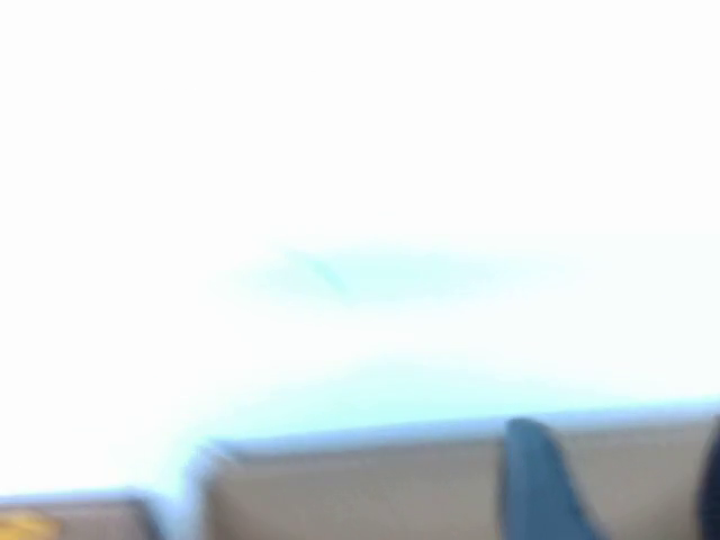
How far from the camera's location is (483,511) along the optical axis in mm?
338

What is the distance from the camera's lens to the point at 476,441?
32.5 cm

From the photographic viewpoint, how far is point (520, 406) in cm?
33.0

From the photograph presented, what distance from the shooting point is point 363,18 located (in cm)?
26.1

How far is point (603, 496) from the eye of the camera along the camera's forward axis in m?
0.349

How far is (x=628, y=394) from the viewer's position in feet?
1.085

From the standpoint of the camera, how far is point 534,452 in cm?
10.1

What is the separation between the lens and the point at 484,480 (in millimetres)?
330
